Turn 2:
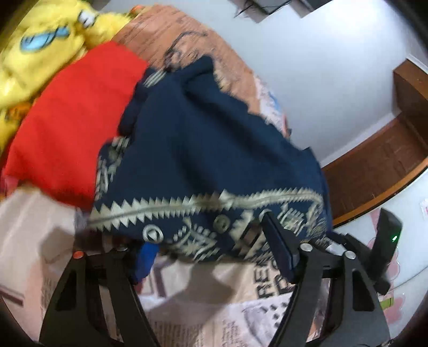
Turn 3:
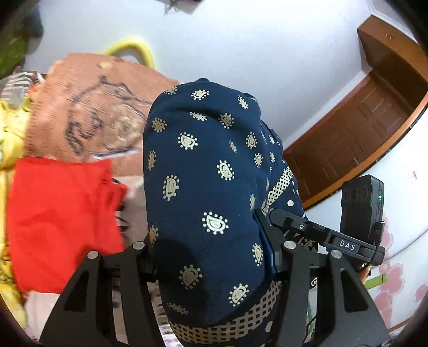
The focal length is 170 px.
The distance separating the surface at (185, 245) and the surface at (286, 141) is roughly 2.325m.
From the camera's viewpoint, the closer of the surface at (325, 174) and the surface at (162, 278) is the surface at (162, 278).
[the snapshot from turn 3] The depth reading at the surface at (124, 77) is 0.354m.
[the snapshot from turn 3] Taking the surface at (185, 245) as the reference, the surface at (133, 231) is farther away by 0.178m.
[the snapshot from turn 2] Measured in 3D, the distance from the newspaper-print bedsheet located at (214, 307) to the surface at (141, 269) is 0.084m.
